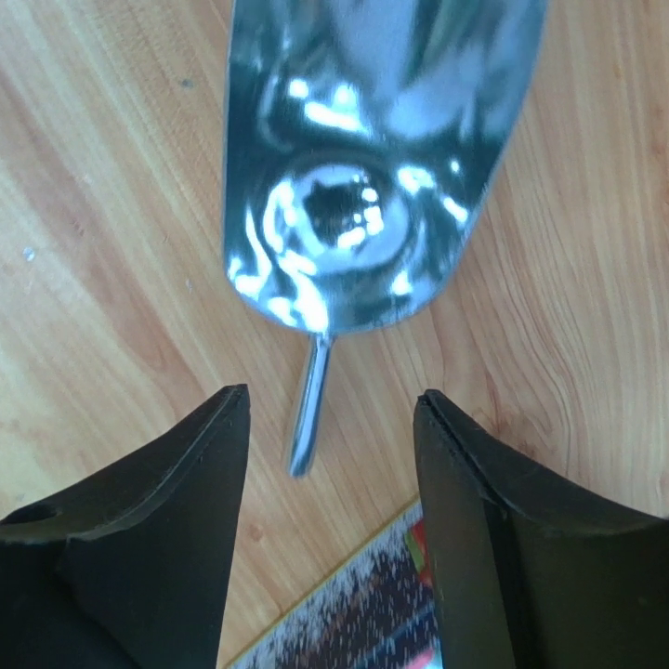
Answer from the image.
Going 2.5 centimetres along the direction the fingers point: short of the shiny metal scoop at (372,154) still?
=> yes
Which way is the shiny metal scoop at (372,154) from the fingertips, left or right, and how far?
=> right by 1.0 centimetres
